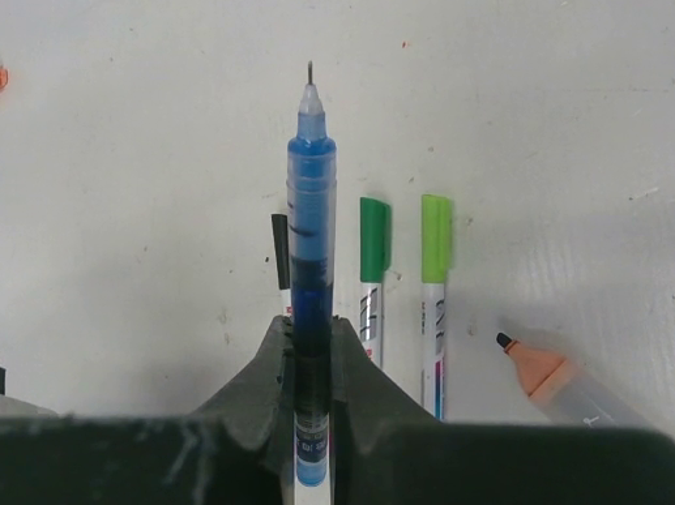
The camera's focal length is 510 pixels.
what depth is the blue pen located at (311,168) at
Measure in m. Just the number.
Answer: 0.096
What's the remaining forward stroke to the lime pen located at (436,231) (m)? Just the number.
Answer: 0.079
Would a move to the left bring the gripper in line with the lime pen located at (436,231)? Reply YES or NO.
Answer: NO
